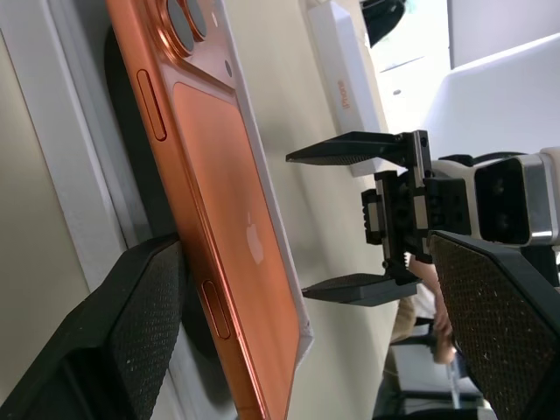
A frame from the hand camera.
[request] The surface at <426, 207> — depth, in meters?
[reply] That's 0.199 meters.
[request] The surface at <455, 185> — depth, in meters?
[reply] That's 0.192 meters.
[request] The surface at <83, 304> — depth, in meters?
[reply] That's 0.063 meters.
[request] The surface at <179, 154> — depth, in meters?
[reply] That's 0.091 meters.
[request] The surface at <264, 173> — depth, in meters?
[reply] That's 0.184 meters.
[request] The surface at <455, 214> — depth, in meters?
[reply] That's 0.193 meters.
